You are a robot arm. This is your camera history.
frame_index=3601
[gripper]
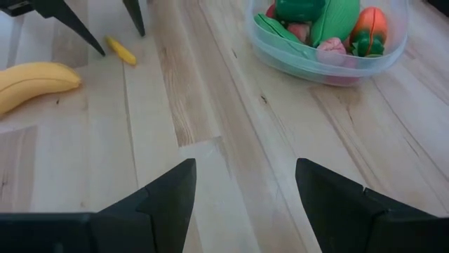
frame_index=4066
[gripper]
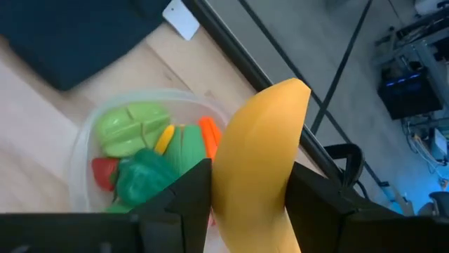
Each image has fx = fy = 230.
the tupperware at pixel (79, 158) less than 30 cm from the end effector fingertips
yes
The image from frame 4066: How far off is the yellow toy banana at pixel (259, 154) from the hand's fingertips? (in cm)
2.9
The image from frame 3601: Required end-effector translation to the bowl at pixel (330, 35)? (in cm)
right: 10.3, then up: 6.3, then forward: 17.1
